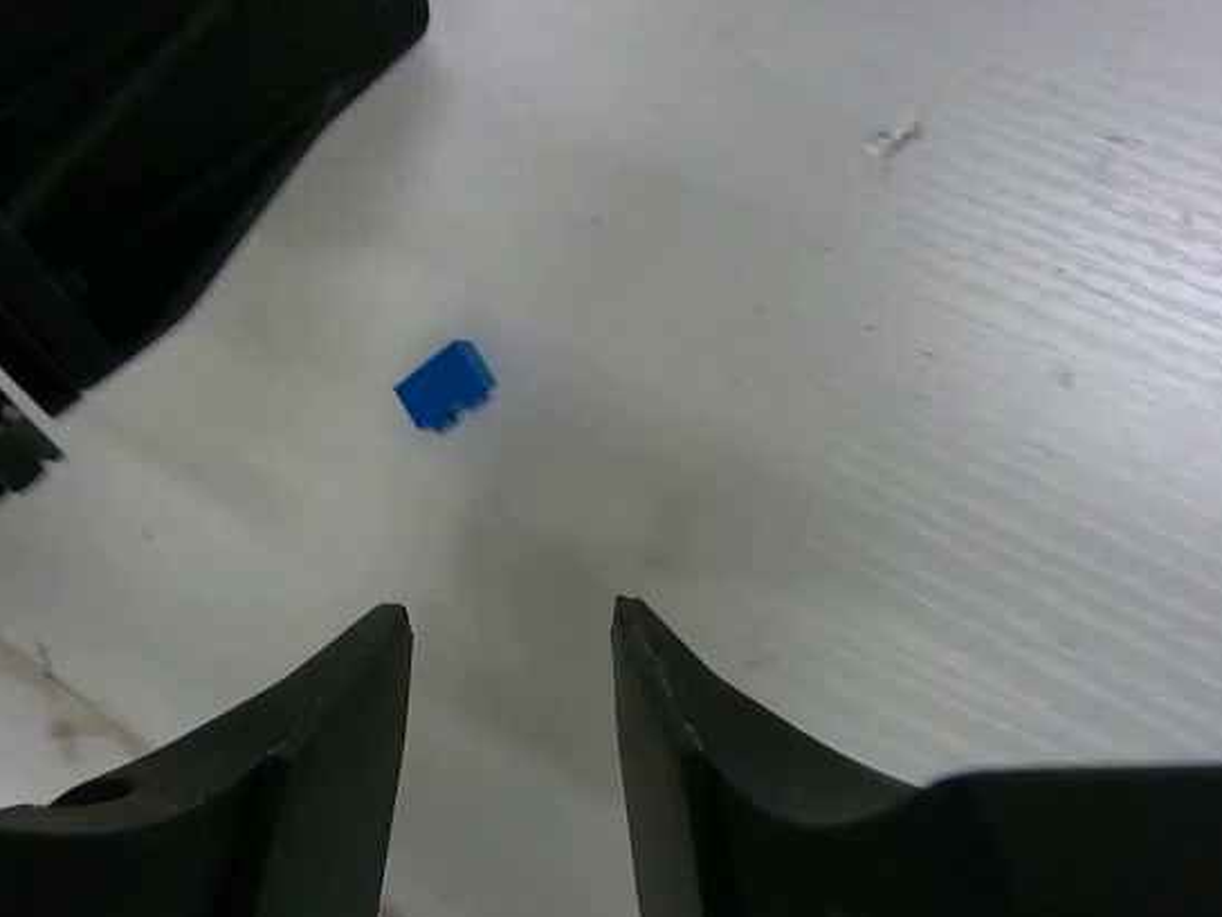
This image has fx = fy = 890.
Q1. What's the minimum gripper opening that fits around the small blue brick at x=454, y=380 in mm? Roughly is fine.
A1. 11

Q2. At what distance from the camera does the small blue brick at x=454, y=380 appear in mm? Roughly is fine.
A2. 165

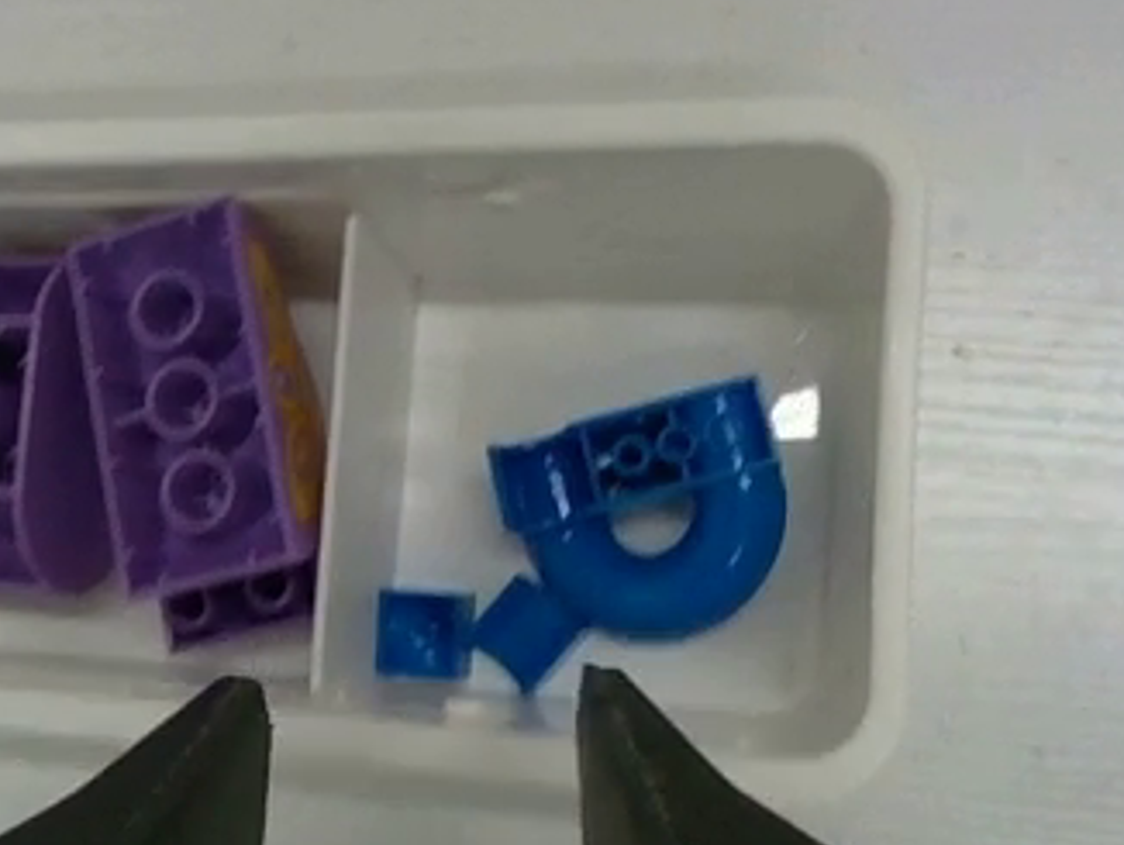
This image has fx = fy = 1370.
Q3. What's the minimum gripper opening that fits around the square blue lego at x=418, y=622 in mm? Roughly is fine.
A3. 17

Q4. At what distance from the camera does the pinched blue lego at x=656, y=450 appear in mm? Roughly is fine.
A4. 231

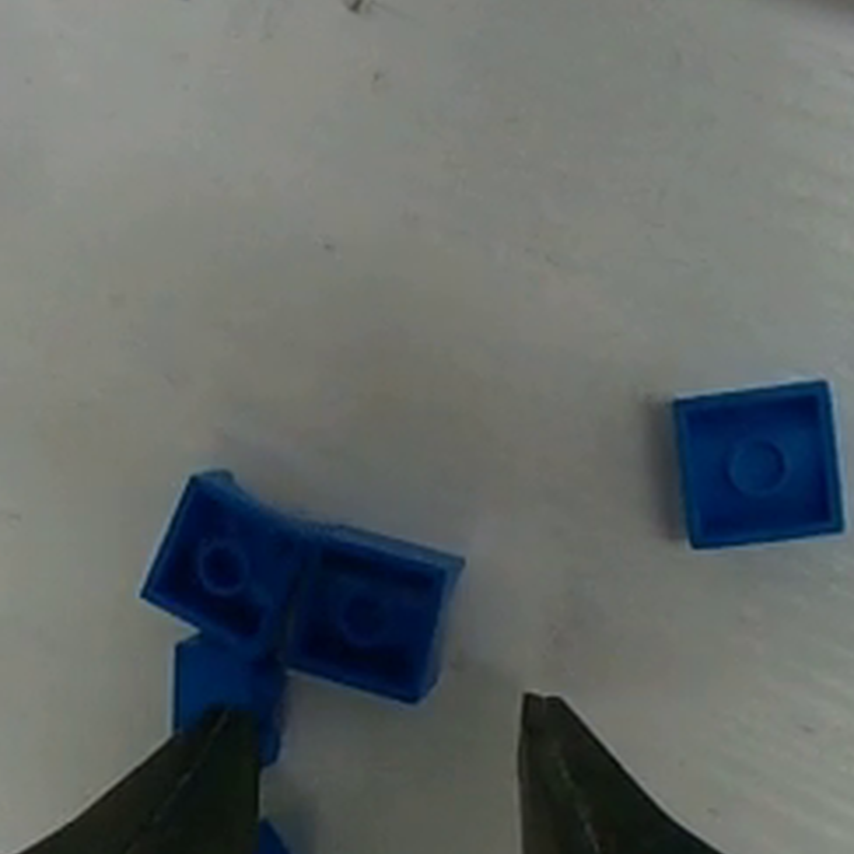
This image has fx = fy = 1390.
Q5. What's the minimum gripper opening that fits around the tiny blue brick at x=229, y=561 in mm? Roughly is fine.
A5. 16

Q6. At what distance from the camera does the tiny blue brick at x=229, y=561 appear in mm? Roughly is fine.
A6. 158

